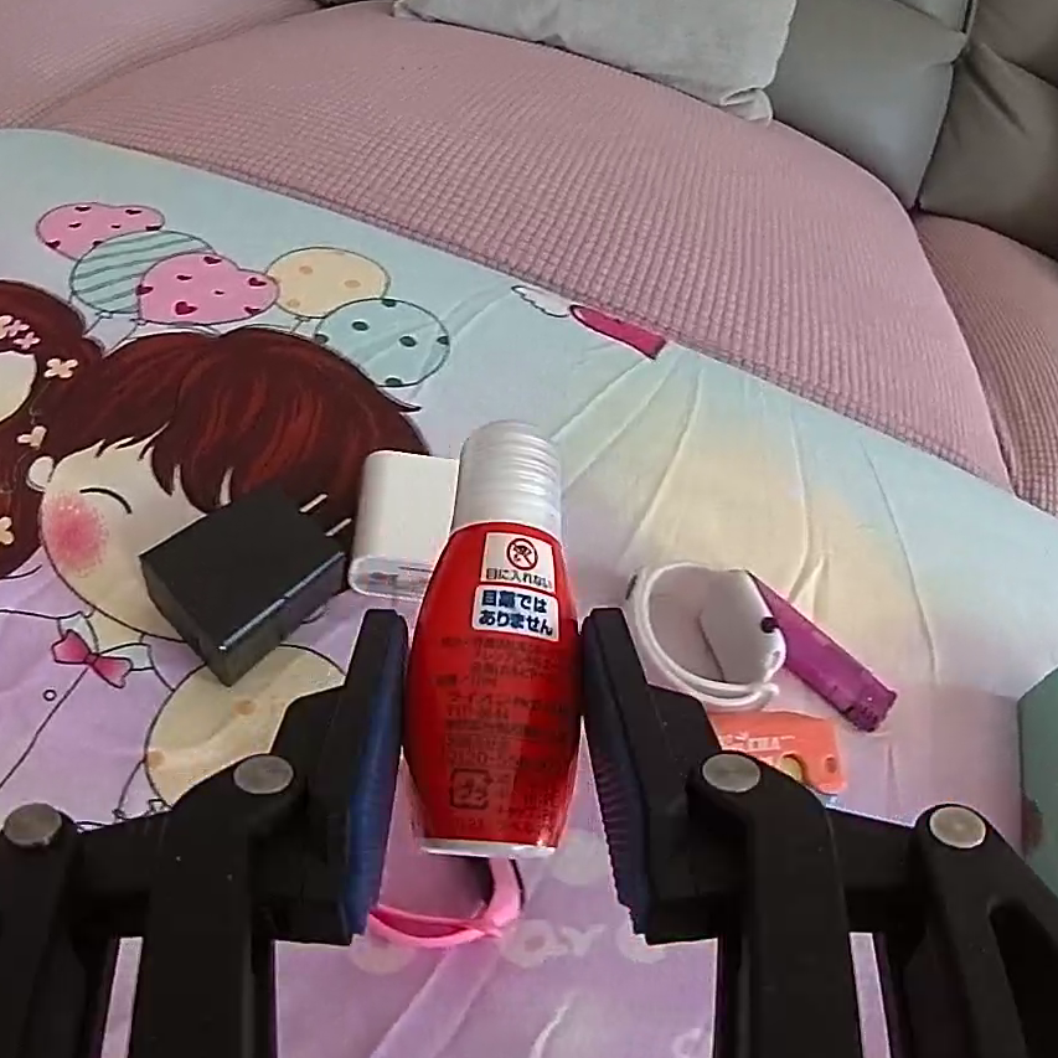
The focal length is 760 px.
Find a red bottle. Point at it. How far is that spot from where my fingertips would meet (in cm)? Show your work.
Where the fingertips would meet: pixel (483, 637), depth ≈ 13.1 cm
Red bottle: pixel (491, 672), depth ≈ 10.7 cm
Ahead = object depth - fingertip depth = 10.7 - 13.1 = -2.4 cm
Right of the fingertips ≈ 0.1 cm
Down from the fingertips ≈ -0.1 cm
Straight-line distance = √(ahead² + right² + down²) = √((-2.4)² + 0.1² + (-0.1)²) = 2.4 cm
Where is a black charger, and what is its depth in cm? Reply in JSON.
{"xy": [257, 567], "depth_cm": 21.5}
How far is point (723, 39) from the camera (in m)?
0.673
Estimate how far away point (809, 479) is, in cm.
32.8
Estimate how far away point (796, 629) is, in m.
0.261
